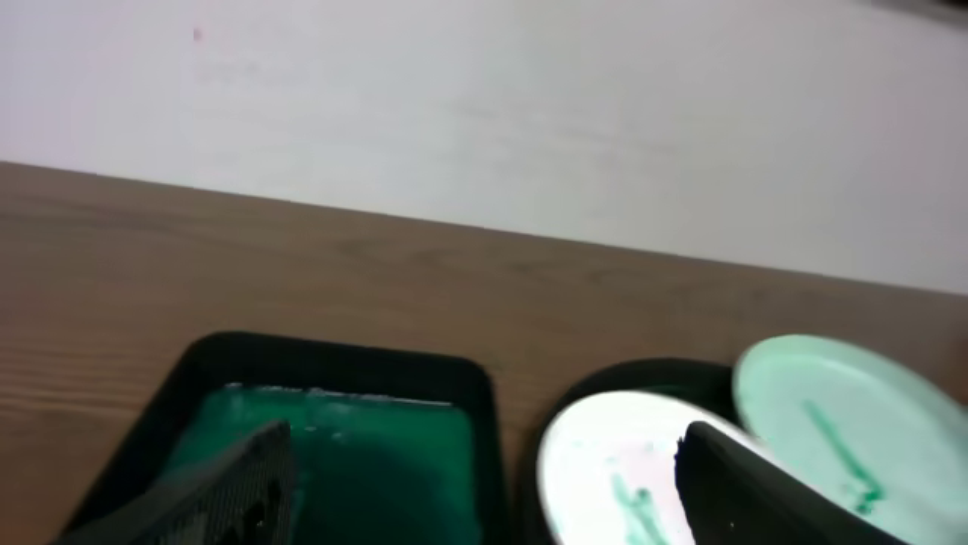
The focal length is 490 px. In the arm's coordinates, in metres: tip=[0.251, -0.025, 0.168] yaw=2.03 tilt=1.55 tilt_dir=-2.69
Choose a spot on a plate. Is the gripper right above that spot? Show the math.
Plate: at (855, 423)
Going straight down, the gripper lands: below the image
Error right in the image ≈ 0.341 m
Error up in the image ≈ 0.224 m
Image right, in the arm's axes = (cos(yaw), sin(yaw)) = (cos(2.03), sin(2.03)) = (-0.443, 0.896)
Image up, in the arm's axes = (-sin(yaw), cos(yaw)) = (-0.896, -0.443)
Move = error right * image right + error up * image up = 0.341 * (-0.443, 0.896) + 0.224 * (-0.896, -0.443) = (-0.352, 0.206) m
New position = tip + move = (0.251, -0.025) + (-0.352, 0.206) = (-0.101, 0.181) m
Length of the move = sqrt((-0.352)^2 + 0.206^2) = 0.408 m
Lined up (within 0.02 m)? 0.408 >= 0.02, so no
